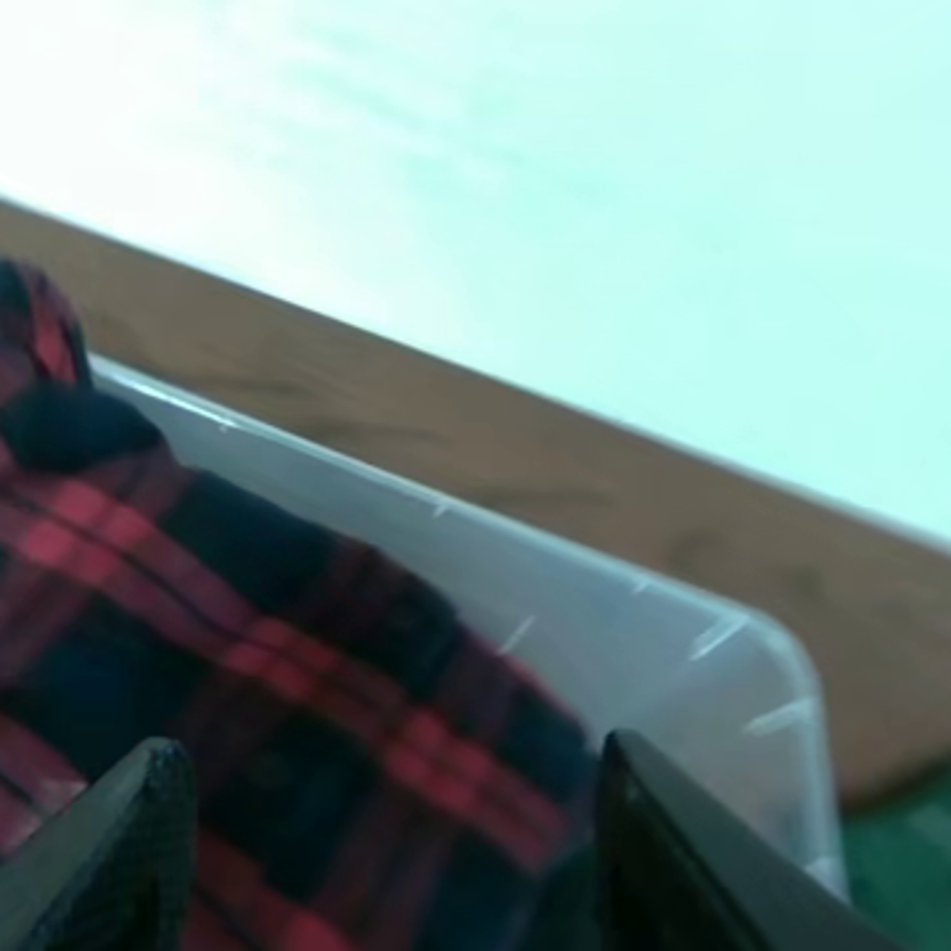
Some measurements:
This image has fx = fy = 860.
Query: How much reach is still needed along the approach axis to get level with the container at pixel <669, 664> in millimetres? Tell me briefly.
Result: Looks like 203 mm.
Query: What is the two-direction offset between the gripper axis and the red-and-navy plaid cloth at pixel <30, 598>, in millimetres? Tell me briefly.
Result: Go 100 mm left and 70 mm down.
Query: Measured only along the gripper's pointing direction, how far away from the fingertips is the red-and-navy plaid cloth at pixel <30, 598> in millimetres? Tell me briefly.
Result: 138 mm along the approach axis.
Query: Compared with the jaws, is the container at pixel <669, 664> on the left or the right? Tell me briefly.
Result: Right for the container at pixel <669, 664>.
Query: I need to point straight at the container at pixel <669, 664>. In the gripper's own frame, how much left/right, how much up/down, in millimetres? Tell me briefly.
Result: Go 118 mm right and 145 mm down.
